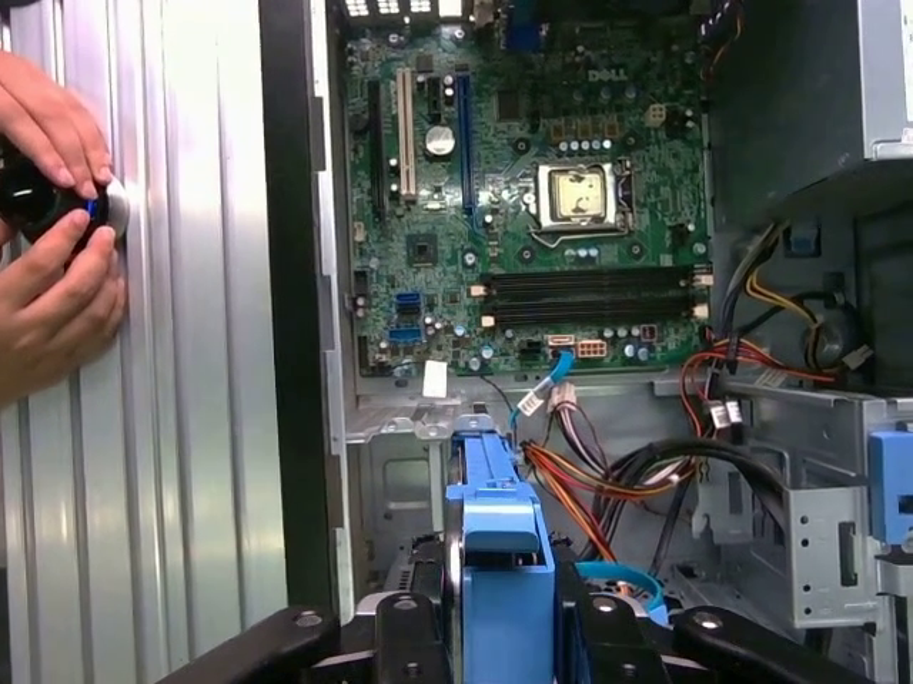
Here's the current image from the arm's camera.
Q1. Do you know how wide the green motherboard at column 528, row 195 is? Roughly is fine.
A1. From the image, the width of the green motherboard at column 528, row 195 is estimated at 245 millimeters.

